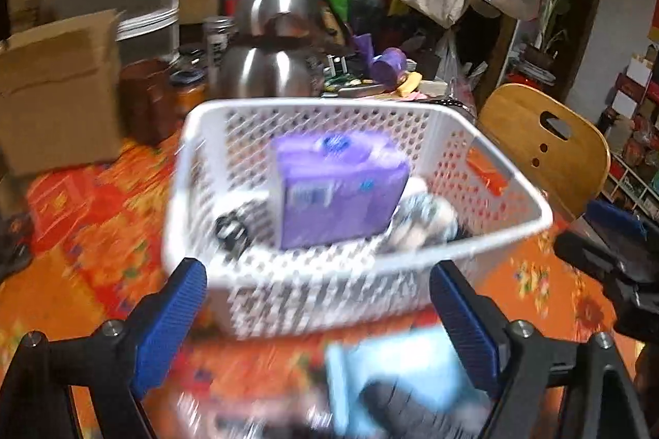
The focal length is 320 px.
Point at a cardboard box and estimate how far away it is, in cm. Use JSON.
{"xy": [52, 91], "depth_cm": 29.0}
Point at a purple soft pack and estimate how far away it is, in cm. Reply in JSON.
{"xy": [339, 192], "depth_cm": 27.1}
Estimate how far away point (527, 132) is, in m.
0.713
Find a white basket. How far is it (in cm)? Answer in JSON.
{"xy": [357, 210], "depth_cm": 29.4}
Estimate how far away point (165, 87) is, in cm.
41.3
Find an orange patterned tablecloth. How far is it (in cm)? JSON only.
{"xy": [83, 241], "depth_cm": 28.2}
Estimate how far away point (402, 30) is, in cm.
102.6
